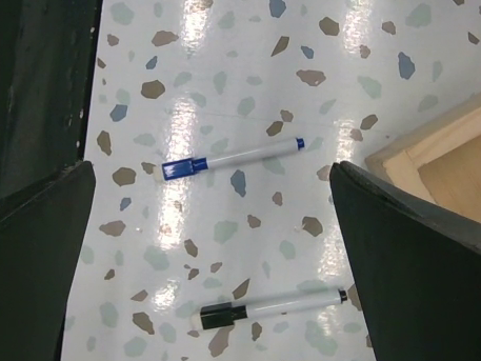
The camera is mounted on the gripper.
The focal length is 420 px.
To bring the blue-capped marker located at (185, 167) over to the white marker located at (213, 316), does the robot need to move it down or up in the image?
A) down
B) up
A
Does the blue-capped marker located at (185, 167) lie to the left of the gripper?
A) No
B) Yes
B
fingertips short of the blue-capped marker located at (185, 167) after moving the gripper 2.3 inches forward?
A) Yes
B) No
A
